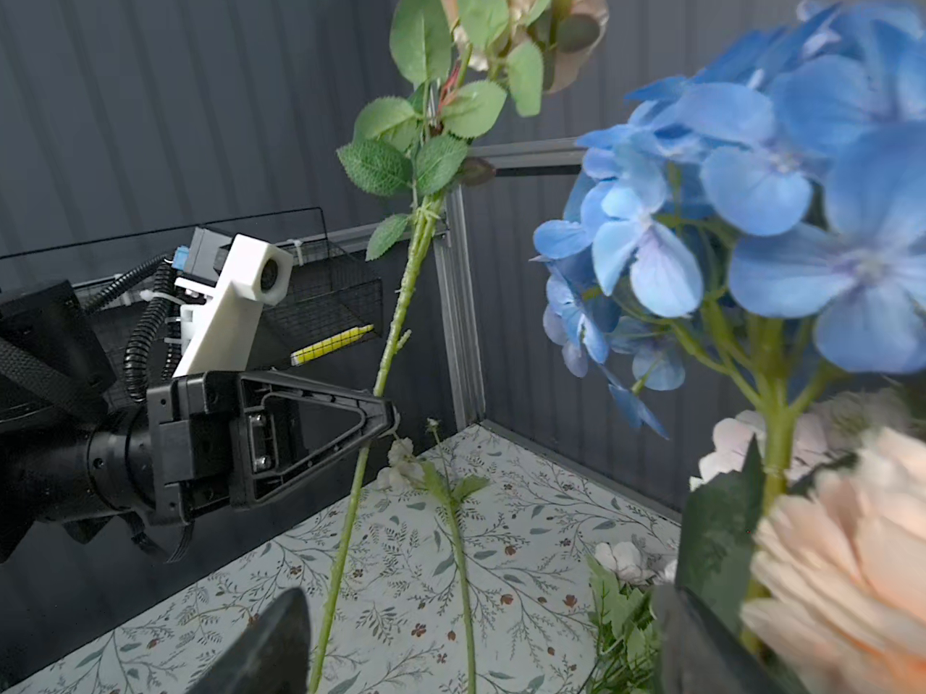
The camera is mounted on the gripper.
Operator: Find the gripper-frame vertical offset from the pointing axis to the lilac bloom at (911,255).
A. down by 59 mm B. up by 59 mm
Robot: B
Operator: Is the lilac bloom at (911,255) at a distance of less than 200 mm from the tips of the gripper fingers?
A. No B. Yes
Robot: B
